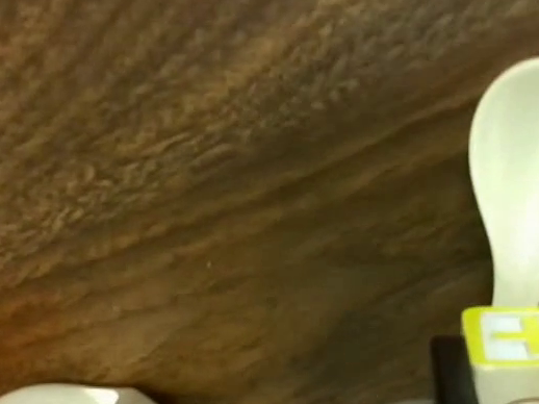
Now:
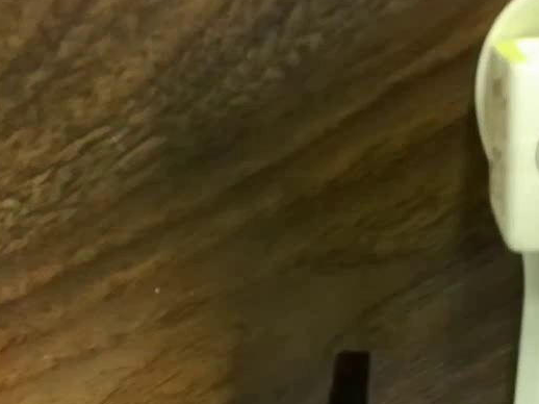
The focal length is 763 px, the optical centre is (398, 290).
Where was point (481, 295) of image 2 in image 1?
[462, 297]
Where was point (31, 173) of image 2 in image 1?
[126, 161]
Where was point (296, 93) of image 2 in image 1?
[333, 123]
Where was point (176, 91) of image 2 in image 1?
[243, 111]
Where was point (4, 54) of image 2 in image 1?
[119, 71]
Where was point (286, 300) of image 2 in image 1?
[308, 283]
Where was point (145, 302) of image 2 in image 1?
[197, 272]
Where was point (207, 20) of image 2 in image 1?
[273, 61]
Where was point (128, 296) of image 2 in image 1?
[185, 266]
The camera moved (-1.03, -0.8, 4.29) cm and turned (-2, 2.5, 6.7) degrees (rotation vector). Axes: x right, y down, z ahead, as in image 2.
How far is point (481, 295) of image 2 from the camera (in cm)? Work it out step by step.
Match in image 1: (462, 297)
Lens distortion: small
Corrected for the turn = (462, 297) rotated by (2, -2.5, -6.7) degrees = (427, 265)
Shift in x = 427 - 481 = -54 px
Pixels from centre = 427 - 398 = 29 px
Depth = (focal length * move right - pixels from centre * move ahead) / shift = (763 * (-1.03) - 29 * 4.29) / (-54) = (-785.89 - 124.41) / (-54) = -910.3 / (-54) = 16.9 cm
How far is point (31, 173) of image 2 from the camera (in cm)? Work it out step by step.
Match in image 1: (126, 161)
Lens distortion: small
Corrected for the turn = (126, 161) rotated by (2, -2.5, -6.7) degrees = (71, 166)
Shift in x = 71 - 31 = 40 px
Pixels from centre = 71 - 398 = -327 px
Depth = (focal length * move right - pixels from centre * move ahead) / shift = (763 * (-1.03) - (-327) * 4.29) / 40 = (-785.89 - (-1402.83)) / 40 = 616.94 / 40 = 15.4 cm
